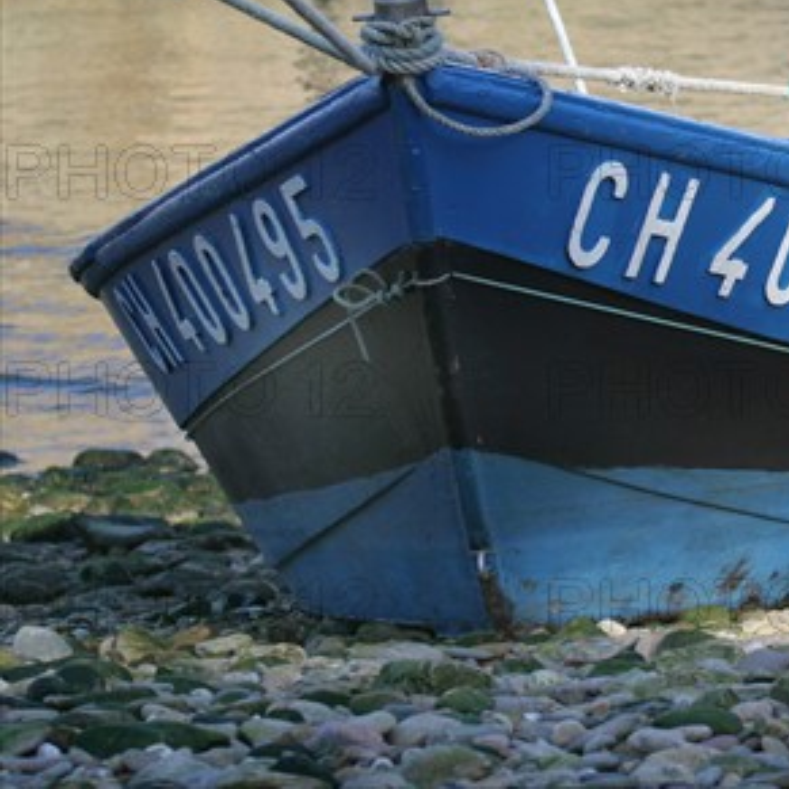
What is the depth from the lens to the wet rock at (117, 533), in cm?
1635.9
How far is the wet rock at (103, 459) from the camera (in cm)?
1904.7
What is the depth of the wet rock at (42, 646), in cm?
1208.6
